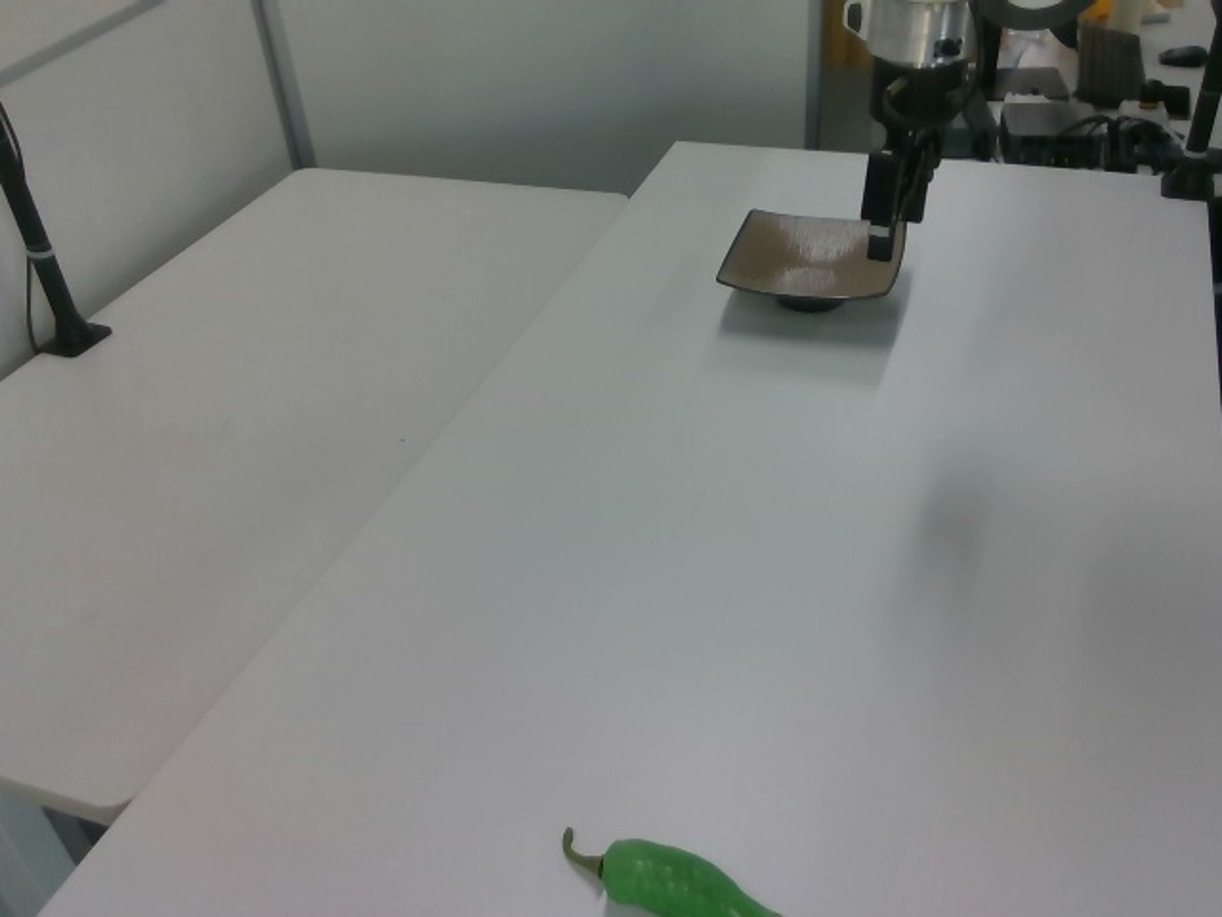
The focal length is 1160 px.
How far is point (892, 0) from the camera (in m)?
0.931
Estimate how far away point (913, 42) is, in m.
0.933
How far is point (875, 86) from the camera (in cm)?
98.6
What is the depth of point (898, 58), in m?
0.945
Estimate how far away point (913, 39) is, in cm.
93.1
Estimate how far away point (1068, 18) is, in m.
0.819
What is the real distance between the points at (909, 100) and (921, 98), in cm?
0.9
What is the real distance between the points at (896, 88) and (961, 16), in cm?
7.4
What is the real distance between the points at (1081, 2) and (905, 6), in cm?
15.2
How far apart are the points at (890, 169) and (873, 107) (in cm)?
6.3
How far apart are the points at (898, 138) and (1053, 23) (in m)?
0.179
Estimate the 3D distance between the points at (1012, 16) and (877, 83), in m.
0.167
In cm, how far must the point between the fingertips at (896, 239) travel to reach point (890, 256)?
5.0
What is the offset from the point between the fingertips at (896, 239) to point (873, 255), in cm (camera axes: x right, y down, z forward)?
-3.0, 2.1, -4.1
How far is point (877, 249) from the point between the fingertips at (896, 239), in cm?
5.6
